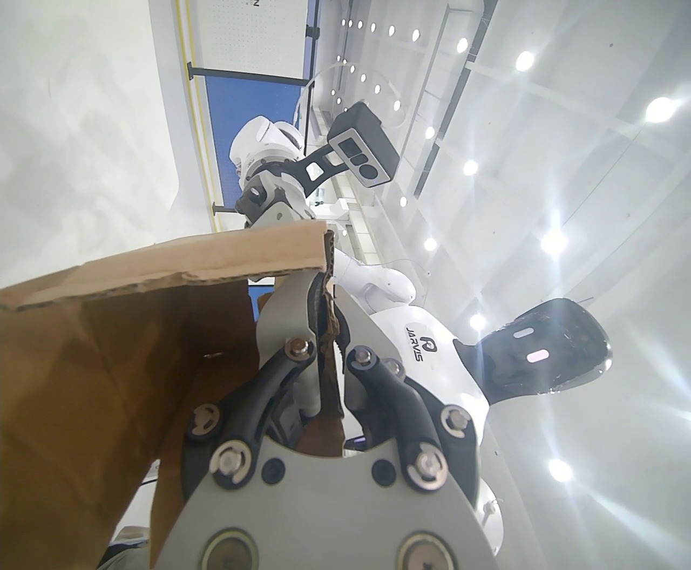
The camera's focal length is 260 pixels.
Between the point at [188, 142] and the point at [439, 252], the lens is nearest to the point at [188, 142].
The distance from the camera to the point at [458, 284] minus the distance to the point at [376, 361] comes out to 15.6ft.
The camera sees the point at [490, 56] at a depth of 12.5ft.
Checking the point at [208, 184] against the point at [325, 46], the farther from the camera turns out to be the point at [325, 46].
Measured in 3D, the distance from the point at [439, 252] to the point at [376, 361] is 18.4ft.
